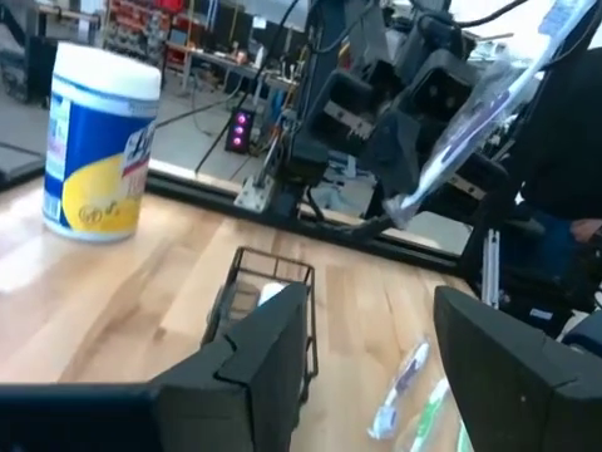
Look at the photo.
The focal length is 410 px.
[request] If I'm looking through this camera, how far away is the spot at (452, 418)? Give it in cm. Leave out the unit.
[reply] 34.5
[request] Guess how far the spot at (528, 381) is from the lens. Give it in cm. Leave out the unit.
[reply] 6.0
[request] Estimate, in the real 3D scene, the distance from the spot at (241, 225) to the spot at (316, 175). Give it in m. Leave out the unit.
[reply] 0.128
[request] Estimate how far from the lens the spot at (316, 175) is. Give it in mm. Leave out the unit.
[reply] 565
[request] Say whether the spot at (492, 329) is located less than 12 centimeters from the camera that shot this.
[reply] yes
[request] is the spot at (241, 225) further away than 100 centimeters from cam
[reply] no
